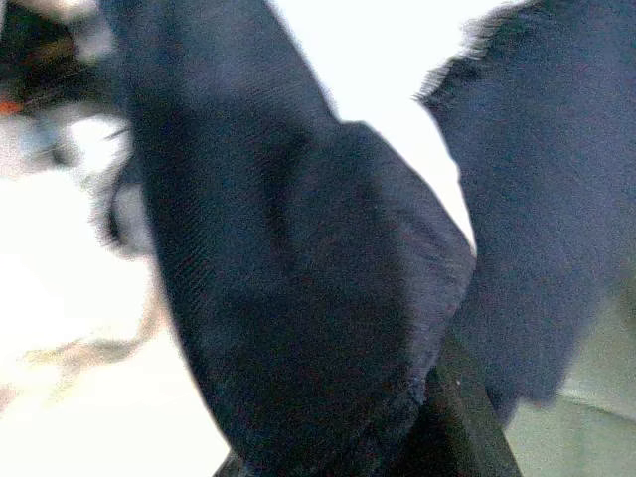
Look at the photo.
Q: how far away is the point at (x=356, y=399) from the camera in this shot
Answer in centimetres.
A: It's 6.0 centimetres away.
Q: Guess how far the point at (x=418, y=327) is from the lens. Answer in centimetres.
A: The camera is 6.2 centimetres from the point at (x=418, y=327).
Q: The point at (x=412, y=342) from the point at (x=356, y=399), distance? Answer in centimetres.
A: Roughly 1.2 centimetres.
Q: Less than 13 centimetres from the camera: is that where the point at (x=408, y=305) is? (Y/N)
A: Y
